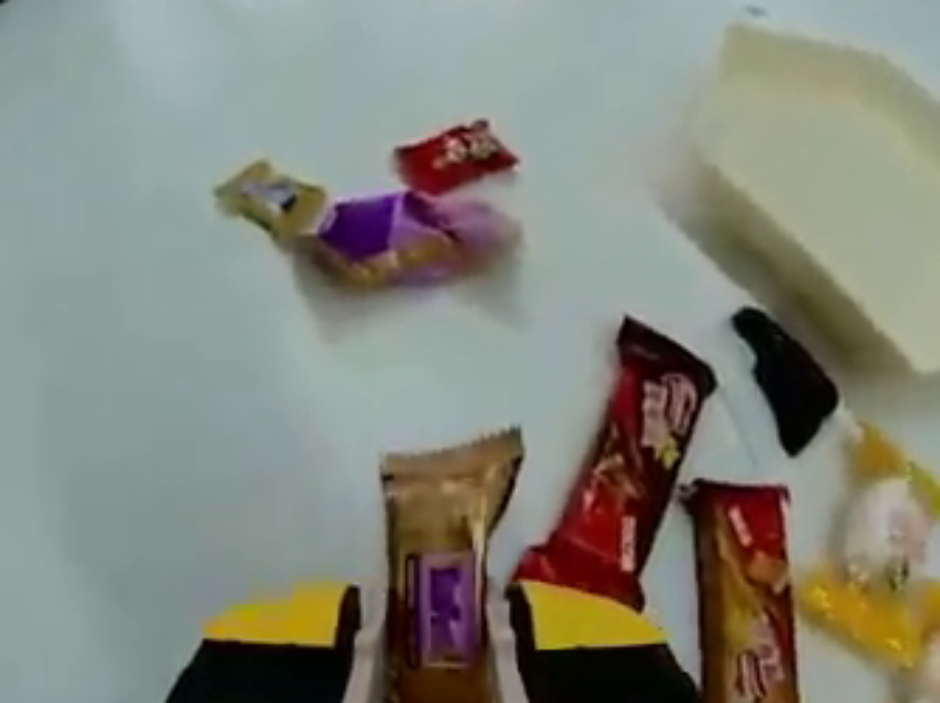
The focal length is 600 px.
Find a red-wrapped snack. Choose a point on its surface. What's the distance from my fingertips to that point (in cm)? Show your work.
Where the fingertips would meet: at (488, 553), depth ≈ 12.8 cm
Red-wrapped snack: at (457, 156), depth ≈ 22.7 cm
Ahead = object depth - fingertip depth = 22.7 - 12.8 = 9.9 cm
Right of the fingertips ≈ -0.4 cm
Down from the fingertips ≈ -11.6 cm
Distance = √(ahead² + right² + down²) = √(9.9² + (-0.4)² + (-11.6)²) = 15.3 cm
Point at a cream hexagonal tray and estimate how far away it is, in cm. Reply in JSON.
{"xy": [851, 178], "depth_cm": 23.1}
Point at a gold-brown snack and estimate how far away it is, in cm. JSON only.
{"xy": [448, 493], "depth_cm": 14.0}
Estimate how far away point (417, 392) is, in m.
0.183
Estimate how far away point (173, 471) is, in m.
0.169
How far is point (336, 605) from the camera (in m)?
0.091
